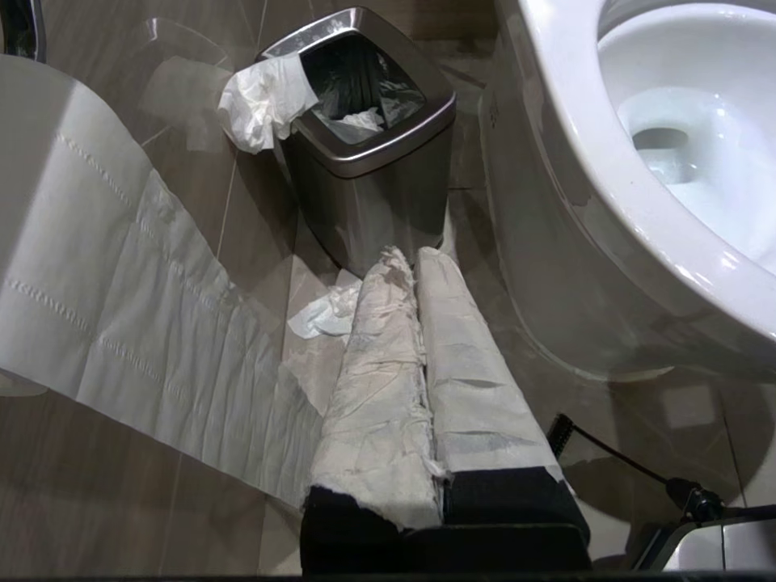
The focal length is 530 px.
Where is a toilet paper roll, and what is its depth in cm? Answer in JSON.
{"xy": [31, 267], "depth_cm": 15.9}
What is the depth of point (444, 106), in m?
0.570
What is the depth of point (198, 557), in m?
0.491
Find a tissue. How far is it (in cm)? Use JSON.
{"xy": [268, 95], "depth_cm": 58.5}
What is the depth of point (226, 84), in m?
0.567
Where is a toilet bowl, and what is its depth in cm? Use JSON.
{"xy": [678, 114], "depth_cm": 59.1}
